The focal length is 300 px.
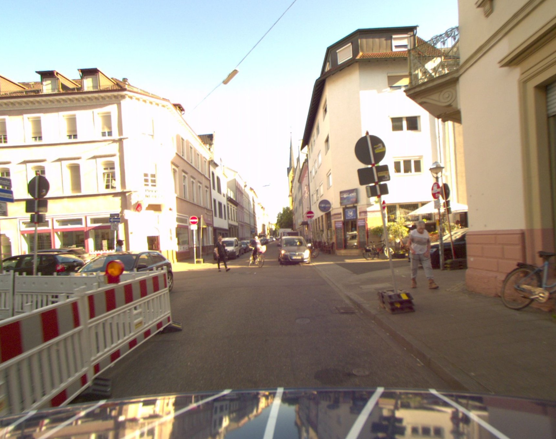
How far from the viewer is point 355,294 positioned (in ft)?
26.4

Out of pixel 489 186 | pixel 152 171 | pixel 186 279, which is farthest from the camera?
pixel 152 171

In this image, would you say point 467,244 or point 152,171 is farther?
point 152,171

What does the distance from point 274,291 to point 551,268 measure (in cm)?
645

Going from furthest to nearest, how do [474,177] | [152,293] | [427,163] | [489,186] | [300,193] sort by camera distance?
[300,193], [427,163], [474,177], [489,186], [152,293]

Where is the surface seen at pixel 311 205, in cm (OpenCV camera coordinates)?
(422, -168, 3771)

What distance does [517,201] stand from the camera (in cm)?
486

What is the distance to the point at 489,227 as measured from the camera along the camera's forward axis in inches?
218

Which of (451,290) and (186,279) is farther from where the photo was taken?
(186,279)

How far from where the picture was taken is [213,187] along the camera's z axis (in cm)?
3620

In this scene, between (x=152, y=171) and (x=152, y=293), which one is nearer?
(x=152, y=293)

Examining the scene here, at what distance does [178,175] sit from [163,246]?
6204 mm

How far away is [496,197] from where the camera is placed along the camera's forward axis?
210 inches

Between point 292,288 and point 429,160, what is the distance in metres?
15.3

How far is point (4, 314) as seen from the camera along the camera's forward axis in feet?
19.4

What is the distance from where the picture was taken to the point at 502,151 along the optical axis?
17.0 feet

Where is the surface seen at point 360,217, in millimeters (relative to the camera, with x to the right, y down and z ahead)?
(5565, -122, 19890)

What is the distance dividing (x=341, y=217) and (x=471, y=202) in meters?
15.0

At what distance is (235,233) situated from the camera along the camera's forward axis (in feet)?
164

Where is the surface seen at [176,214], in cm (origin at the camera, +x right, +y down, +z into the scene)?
(-773, -31, 2280)

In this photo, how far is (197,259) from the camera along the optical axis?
83.5 feet

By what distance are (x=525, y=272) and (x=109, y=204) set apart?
21504mm

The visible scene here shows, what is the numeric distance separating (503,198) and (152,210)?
20009mm
